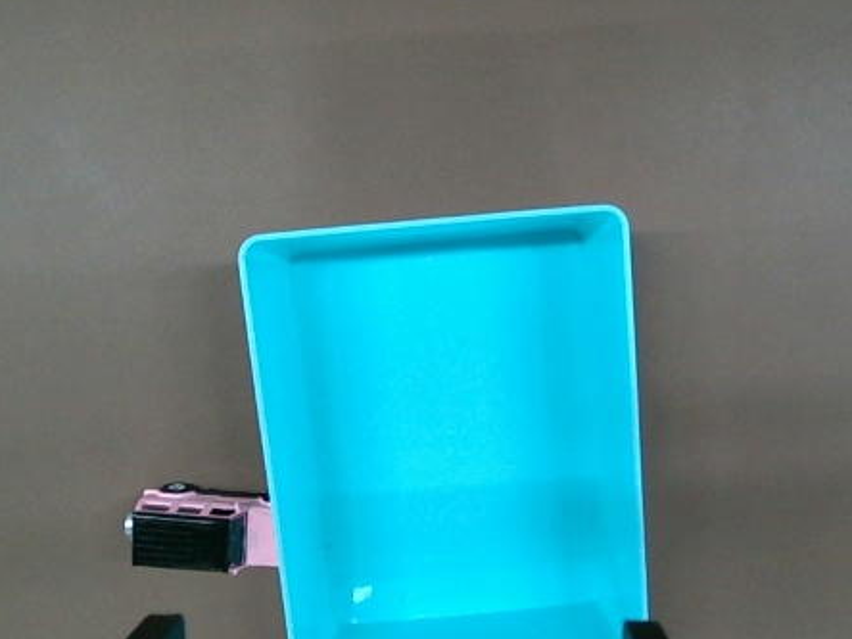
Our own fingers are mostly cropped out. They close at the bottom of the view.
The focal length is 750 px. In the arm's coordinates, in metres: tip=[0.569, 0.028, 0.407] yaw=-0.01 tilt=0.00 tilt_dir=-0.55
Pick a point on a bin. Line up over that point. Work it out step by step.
Bin: at (449, 277)
Spot straight below the gripper: (438, 381)
Offset right in the image ≈ 0.010 m
Offset up in the image ≈ 0.079 m
Image right, in the arm's axes = (cos(yaw), sin(yaw)) = (cos(-0.01), sin(-0.01)) = (1.000, -0.010)
Image up, in the arm's axes = (-sin(yaw), cos(yaw)) = (0.010, 1.000)
Move = offset right * image right + offset up * image up = 0.010 * (1.000, -0.010) + 0.079 * (0.010, 1.000) = (0.011, 0.079) m
Target = tip + move = (0.569, 0.028) + (0.011, 0.079) = (0.580, 0.107) m
Distance to move = sqrt(0.011^2 + 0.079^2) = 0.080 m
Already lined up (within 0.02 m)? 0.080 >= 0.02, so no
